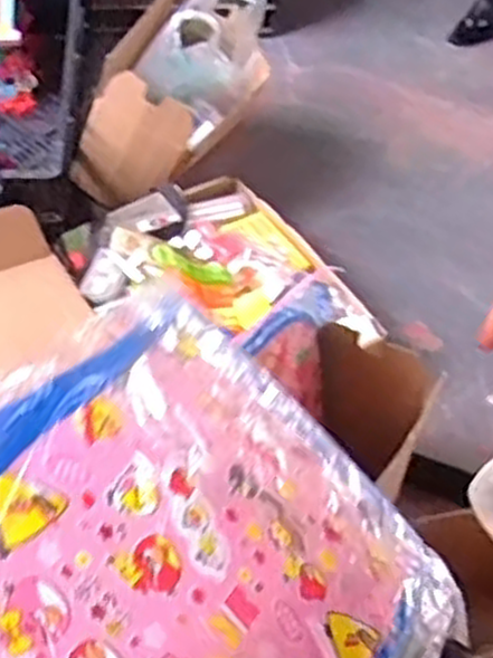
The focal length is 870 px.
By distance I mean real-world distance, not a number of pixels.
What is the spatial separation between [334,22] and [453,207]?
50.3 cm

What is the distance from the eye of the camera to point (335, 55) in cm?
156.2

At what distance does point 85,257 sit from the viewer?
1.099 meters

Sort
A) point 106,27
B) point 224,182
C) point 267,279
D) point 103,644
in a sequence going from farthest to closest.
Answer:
point 106,27 → point 224,182 → point 267,279 → point 103,644

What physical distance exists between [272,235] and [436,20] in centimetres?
73.5

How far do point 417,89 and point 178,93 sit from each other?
52.3 centimetres

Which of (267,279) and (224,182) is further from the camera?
(224,182)

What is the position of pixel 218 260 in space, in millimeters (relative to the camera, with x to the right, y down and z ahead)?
(-36, -85, 1093)

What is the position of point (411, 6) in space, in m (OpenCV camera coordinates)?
(0.308, -0.609, 1.692)

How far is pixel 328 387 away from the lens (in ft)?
2.922

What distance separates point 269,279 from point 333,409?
21.2 centimetres

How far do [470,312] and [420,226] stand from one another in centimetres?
16.9

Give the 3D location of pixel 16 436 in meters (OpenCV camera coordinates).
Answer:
(-0.089, 0.041, 0.331)

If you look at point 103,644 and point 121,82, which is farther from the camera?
point 121,82

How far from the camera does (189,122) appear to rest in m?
1.125

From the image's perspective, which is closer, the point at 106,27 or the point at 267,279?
the point at 267,279

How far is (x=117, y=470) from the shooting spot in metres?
0.354

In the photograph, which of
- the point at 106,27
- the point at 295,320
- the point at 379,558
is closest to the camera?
the point at 379,558

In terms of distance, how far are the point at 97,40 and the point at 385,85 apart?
520 millimetres

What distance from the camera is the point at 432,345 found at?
1.161 metres

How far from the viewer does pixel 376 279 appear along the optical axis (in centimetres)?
122.8

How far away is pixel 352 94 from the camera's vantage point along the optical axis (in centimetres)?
149.3

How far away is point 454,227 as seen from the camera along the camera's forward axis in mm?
1316
